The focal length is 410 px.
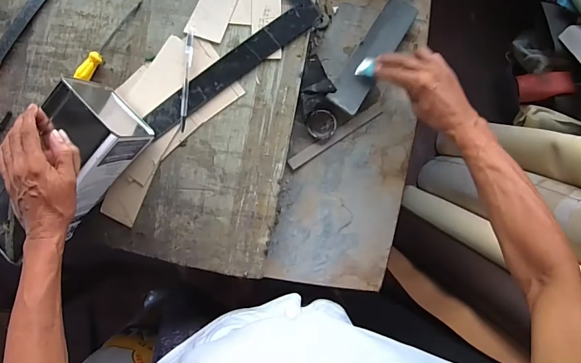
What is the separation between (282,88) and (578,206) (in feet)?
2.05

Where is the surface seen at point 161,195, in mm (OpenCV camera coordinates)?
(-187, 22, 569)

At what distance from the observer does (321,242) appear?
0.62m

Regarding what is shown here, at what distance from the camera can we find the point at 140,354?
89.7 centimetres

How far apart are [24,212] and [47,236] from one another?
0.04m

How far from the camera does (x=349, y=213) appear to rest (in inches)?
24.13

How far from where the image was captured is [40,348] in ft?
1.05

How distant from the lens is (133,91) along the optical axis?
0.55 m

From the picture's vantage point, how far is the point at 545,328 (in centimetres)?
28.9

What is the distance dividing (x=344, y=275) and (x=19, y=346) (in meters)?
0.46

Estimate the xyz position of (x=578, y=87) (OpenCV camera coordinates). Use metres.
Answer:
(0.774, -0.230, 0.862)

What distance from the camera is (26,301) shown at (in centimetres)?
33.6

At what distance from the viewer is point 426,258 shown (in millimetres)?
1125

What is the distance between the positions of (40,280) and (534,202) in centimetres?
53.5

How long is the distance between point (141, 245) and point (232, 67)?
0.964 ft

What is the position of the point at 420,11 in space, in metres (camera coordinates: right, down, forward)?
(0.208, -0.263, 0.576)

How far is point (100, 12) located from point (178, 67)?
162 millimetres

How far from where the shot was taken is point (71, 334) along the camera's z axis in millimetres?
1424
